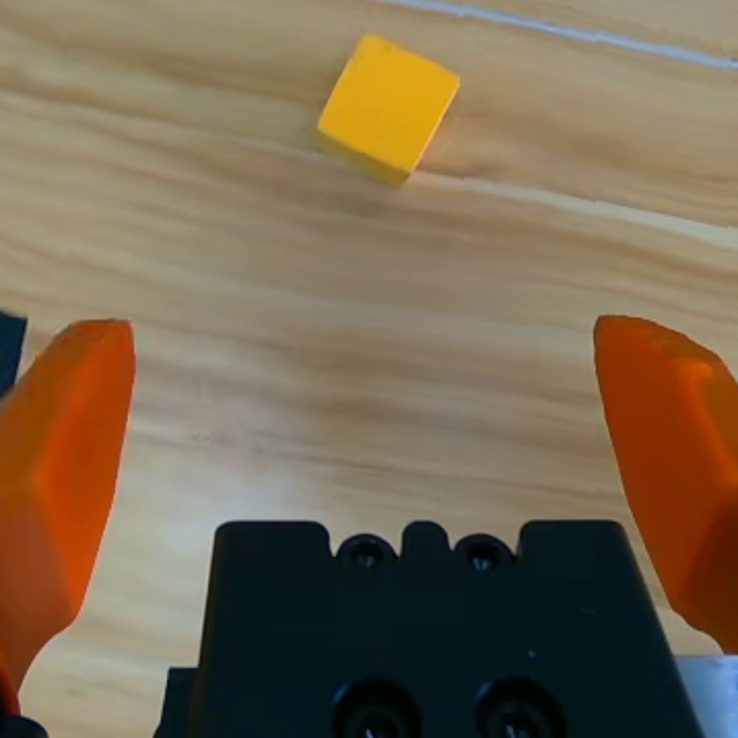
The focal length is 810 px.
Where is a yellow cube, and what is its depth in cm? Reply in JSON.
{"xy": [384, 110], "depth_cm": 28.2}
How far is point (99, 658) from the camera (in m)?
0.32
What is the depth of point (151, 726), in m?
0.32
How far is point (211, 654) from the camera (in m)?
0.07
